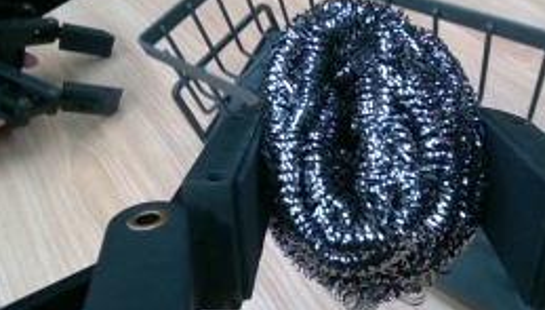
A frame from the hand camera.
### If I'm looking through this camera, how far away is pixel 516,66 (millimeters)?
294 millimeters

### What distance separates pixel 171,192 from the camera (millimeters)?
317 millimeters

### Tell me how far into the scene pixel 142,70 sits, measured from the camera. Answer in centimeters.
39.7 centimeters

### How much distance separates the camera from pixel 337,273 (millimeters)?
82 millimeters

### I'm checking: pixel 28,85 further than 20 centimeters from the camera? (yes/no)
yes

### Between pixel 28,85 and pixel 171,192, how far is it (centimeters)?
12.0 centimeters

